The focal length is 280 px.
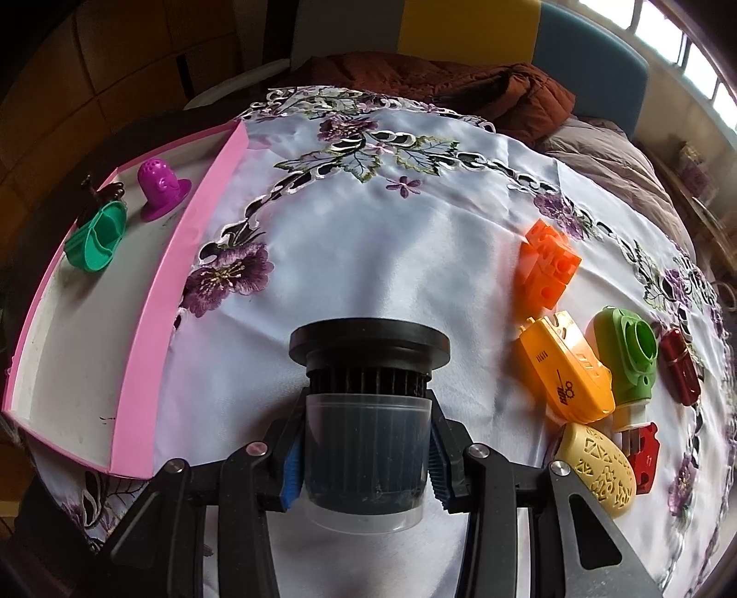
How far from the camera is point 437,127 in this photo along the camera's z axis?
25.5 centimetres

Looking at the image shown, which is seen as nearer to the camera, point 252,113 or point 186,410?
point 186,410

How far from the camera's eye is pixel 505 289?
15.7 centimetres

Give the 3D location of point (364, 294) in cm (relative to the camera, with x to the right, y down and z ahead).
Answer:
(-0.1, -1.4, 14.8)

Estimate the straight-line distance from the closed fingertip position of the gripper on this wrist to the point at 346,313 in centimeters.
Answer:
4.4

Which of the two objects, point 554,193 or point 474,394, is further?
point 554,193

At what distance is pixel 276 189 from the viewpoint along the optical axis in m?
0.193

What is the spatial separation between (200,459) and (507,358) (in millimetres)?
161

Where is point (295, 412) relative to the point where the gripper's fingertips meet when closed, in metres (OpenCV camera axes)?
(-0.027, -0.004, -0.034)

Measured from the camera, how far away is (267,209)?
17.7 cm

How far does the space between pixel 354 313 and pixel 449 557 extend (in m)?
0.128

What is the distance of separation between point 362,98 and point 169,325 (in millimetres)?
345

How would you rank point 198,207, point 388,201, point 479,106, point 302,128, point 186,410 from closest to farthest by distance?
point 186,410 → point 198,207 → point 388,201 → point 302,128 → point 479,106

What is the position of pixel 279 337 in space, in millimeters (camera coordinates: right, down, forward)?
(-42, 8, 134)

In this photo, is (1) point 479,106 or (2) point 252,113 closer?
(2) point 252,113

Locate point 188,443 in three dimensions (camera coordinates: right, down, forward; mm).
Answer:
(-84, 57, 105)

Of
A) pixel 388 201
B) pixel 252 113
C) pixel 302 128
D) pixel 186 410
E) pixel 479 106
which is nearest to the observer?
pixel 186 410

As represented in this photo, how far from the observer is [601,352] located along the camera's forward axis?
0.121 m

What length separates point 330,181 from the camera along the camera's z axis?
190 millimetres

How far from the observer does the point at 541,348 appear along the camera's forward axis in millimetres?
124

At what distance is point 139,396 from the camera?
9.4 cm

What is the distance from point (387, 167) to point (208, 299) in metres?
0.167

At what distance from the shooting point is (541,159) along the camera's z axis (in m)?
0.246

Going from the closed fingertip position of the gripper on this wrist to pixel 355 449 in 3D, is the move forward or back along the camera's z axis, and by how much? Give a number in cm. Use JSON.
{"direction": "back", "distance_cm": 5.4}

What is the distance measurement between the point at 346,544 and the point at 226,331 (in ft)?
0.382

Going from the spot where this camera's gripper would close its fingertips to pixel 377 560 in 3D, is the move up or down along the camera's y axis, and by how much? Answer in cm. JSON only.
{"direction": "down", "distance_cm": 6.4}

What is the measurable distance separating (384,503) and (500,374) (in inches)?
3.59
